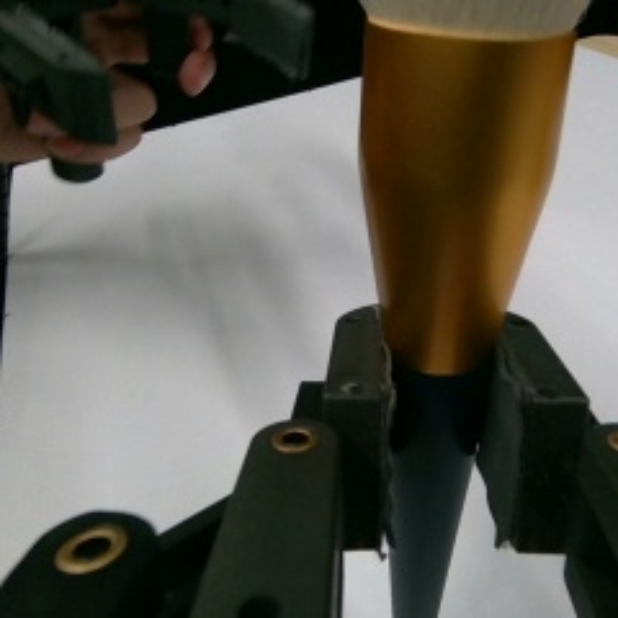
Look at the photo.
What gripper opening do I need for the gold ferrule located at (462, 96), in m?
0.021

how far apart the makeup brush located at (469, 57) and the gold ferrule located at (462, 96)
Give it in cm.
0.4

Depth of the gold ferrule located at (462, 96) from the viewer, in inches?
2.2

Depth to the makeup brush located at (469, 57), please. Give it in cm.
5.5

